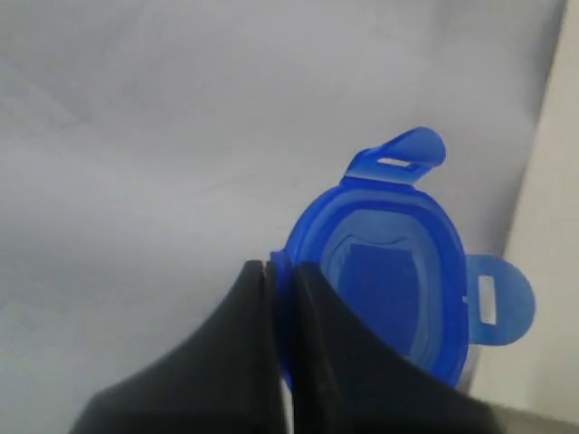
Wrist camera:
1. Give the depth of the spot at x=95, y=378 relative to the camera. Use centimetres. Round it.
~36 cm
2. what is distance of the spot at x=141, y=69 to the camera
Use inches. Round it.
~14 in
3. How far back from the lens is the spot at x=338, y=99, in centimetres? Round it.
~39 cm
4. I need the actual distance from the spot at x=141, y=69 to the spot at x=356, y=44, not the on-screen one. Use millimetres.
~184 mm
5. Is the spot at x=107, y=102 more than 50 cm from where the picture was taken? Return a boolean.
false
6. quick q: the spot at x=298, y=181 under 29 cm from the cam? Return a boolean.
false
